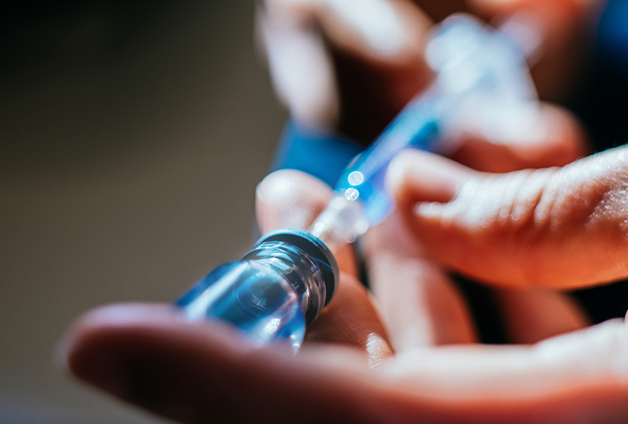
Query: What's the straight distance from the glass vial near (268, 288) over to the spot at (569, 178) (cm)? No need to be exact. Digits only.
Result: 6
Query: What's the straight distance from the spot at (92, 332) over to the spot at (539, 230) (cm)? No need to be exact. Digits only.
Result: 8
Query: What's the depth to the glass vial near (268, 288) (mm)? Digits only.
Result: 100
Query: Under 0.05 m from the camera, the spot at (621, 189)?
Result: nope
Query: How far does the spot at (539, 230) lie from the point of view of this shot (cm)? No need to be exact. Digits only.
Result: 12
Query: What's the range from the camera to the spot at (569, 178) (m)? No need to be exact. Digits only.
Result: 0.11
